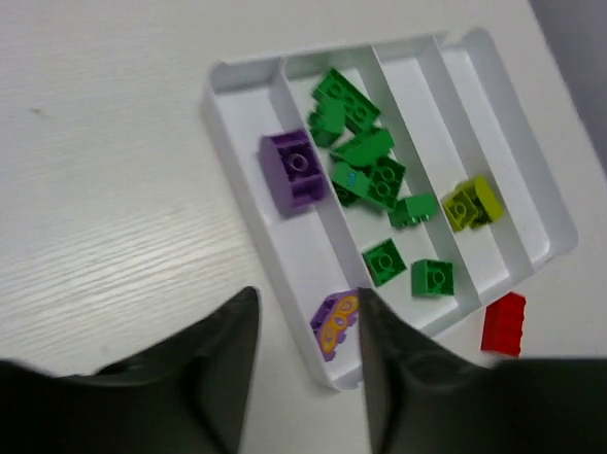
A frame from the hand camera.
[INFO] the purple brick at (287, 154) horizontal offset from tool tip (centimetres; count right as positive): -2.3
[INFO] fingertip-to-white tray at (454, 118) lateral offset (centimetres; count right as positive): 14.2
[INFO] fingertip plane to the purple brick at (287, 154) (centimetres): 17.5
